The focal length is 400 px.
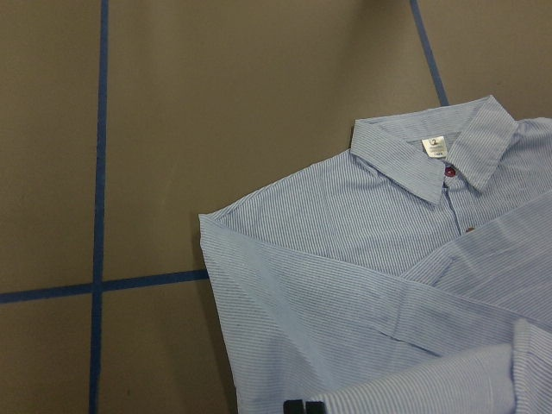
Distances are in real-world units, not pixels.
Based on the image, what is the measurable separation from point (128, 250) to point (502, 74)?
481 millimetres

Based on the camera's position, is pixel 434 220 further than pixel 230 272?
Yes

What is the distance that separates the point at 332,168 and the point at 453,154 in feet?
0.446

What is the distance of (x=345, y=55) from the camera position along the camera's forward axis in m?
0.493

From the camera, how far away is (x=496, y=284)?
390mm

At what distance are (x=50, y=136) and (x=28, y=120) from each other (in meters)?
0.036

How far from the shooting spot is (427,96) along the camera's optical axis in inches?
18.78

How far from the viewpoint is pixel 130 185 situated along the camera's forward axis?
428 mm

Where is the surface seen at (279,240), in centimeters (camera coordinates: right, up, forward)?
(0.4, -3.2, 41.2)

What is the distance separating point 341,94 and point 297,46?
0.087 metres

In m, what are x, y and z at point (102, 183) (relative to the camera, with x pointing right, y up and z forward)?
(-0.186, 0.028, 0.429)

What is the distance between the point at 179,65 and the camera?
48.2 centimetres

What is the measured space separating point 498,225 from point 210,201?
300 millimetres

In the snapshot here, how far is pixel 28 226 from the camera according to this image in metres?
0.411

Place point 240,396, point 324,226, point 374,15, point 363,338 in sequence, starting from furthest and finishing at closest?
point 374,15 > point 324,226 > point 363,338 > point 240,396

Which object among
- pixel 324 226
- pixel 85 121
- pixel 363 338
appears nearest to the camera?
pixel 363 338

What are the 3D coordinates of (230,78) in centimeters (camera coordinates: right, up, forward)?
(-5.4, 15.5, 47.7)

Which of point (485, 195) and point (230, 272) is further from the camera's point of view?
point (485, 195)

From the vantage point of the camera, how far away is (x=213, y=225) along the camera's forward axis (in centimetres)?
39.3

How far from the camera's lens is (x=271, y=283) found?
38.8 centimetres

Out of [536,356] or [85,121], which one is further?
[85,121]

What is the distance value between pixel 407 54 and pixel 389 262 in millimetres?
266

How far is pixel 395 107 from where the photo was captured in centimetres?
47.1
